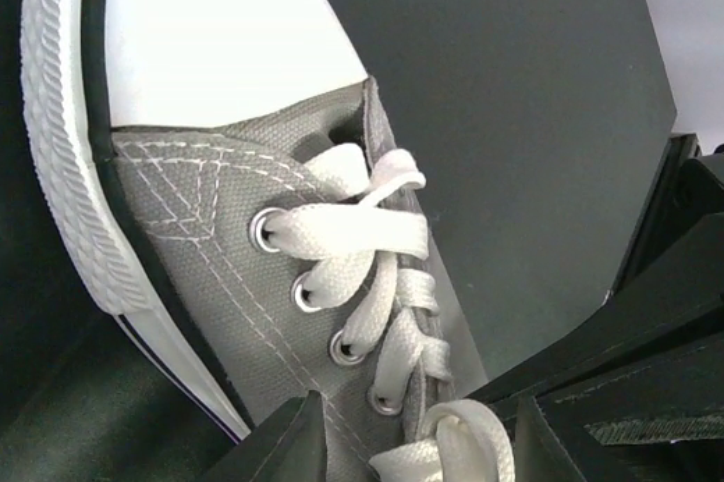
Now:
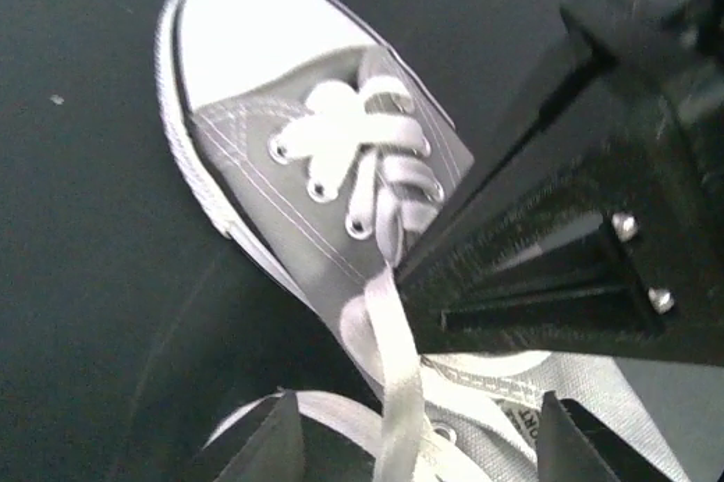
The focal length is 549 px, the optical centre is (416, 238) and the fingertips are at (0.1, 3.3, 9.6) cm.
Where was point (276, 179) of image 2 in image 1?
[252, 274]
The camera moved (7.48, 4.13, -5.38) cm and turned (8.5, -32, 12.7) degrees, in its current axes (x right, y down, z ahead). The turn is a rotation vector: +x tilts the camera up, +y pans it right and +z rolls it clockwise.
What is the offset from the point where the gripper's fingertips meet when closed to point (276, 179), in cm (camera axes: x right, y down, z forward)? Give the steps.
Same point in image 1: (252, 274)
Lens distortion: small
With the camera's turn undone = (252, 274) rotated by (-8.5, 32, -12.7) degrees = (587, 360)
Shift in x = 587 - 276 = 311 px
Pixels from centre = 587 - 416 = 171 px
Depth = (focal length * move right - pixels from centre * move ahead) / shift = (549 * 7.48 - 171 * (-5.38)) / 311 = (4106.52 - (-919.98)) / 311 = 5026.5 / 311 = 16.2 cm
Right of the camera = (x - centre x) * depth / focal length = (276 - 416) * 16.2 / 549 = -4.1 cm
Down from the camera = (y - centre y) * depth / focal length = (179 - 238) * 16.2 / 549 = -1.7 cm
Offset = (right, down, depth) - fingertips = (-4.1, -1.7, 16.2) - (0.1, 3.3, 9.6) = (-4.2, -5.0, 6.6) cm
Between the fingers? no
